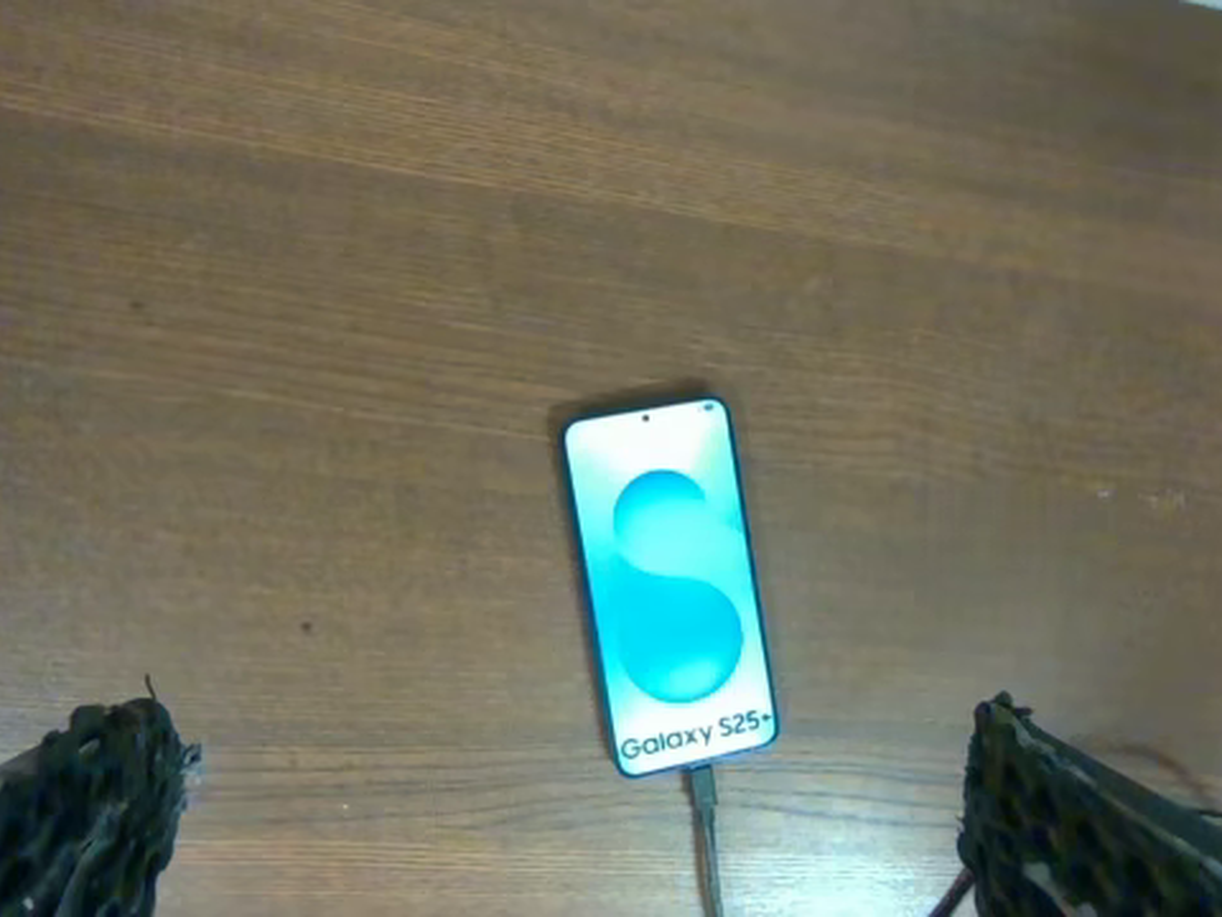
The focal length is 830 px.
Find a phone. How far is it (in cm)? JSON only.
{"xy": [653, 469], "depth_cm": 35.9}
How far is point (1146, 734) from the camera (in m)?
0.417
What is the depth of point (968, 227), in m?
0.398
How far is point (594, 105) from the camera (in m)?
0.364
